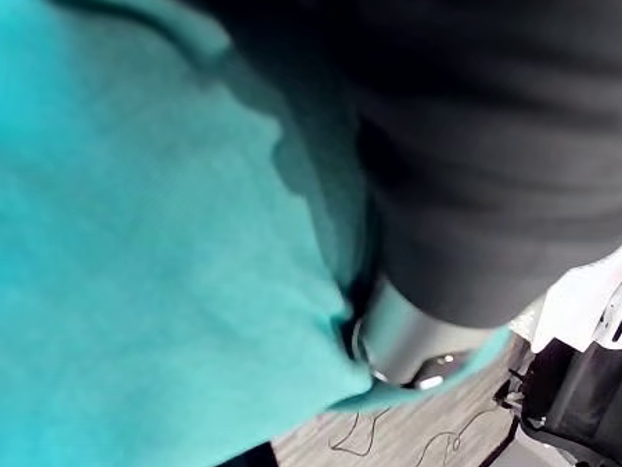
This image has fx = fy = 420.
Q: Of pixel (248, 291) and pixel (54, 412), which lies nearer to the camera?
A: Pixel (54, 412)
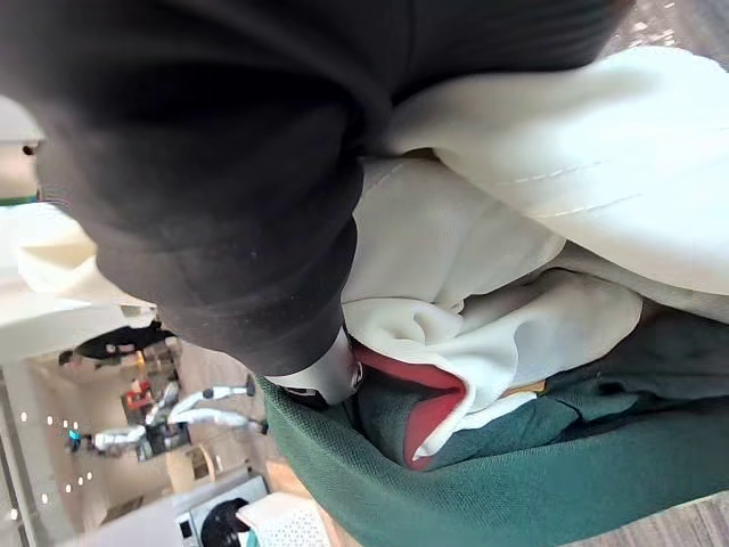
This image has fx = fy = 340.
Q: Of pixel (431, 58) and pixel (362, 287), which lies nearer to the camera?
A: Pixel (431, 58)
